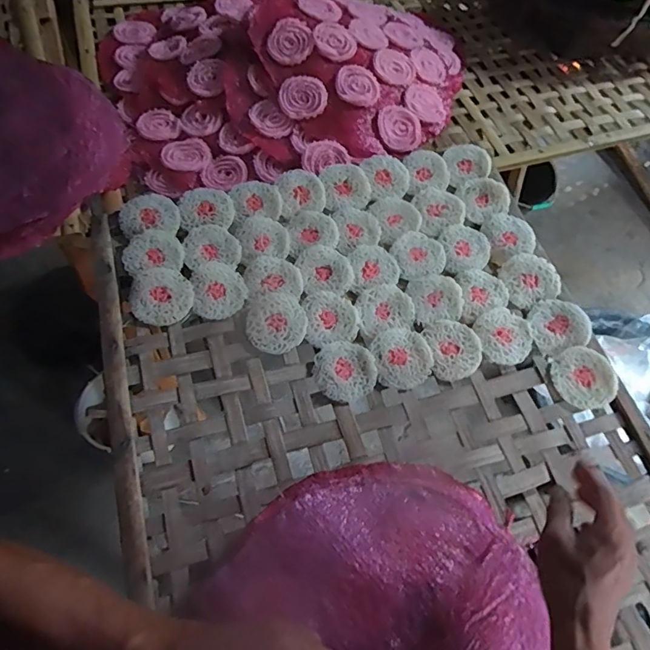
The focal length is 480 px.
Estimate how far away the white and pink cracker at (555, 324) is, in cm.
63.1
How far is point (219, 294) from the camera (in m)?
0.625
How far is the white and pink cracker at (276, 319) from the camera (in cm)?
61.4
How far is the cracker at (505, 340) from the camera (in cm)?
62.6
